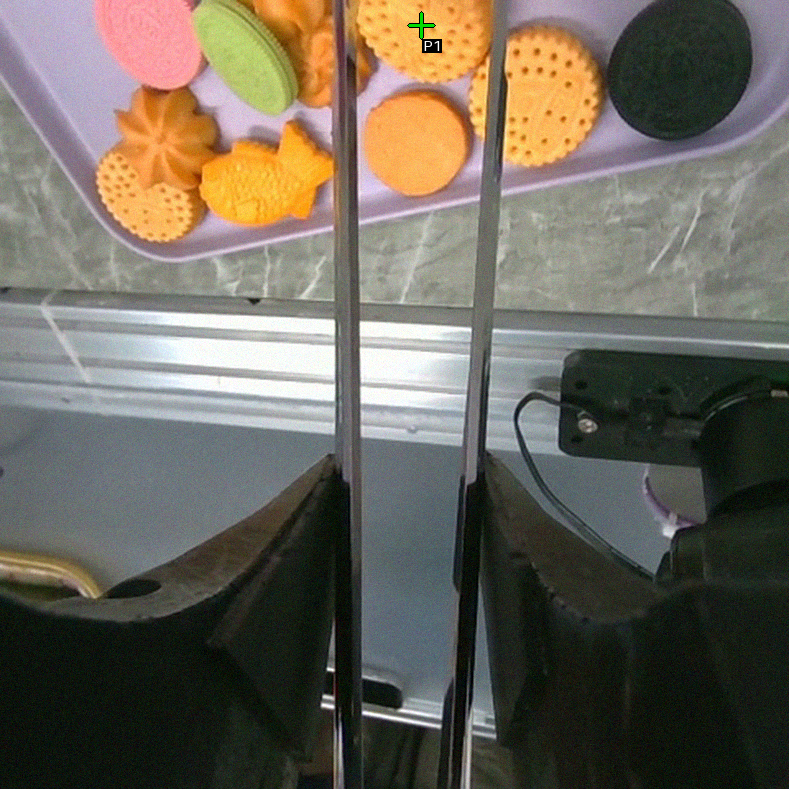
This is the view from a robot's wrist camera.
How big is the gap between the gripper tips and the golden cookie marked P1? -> roughly 15.8 cm
